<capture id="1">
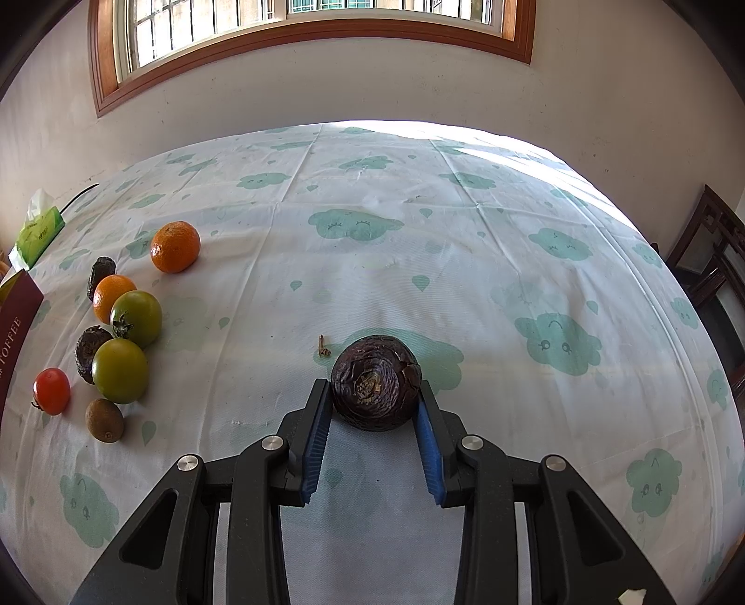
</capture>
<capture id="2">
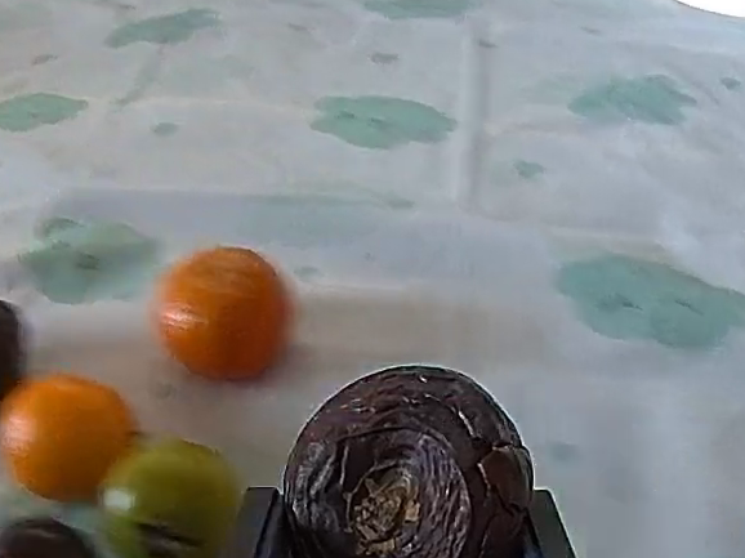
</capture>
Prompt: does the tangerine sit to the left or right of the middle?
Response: left

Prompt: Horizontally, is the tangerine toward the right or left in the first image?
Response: left

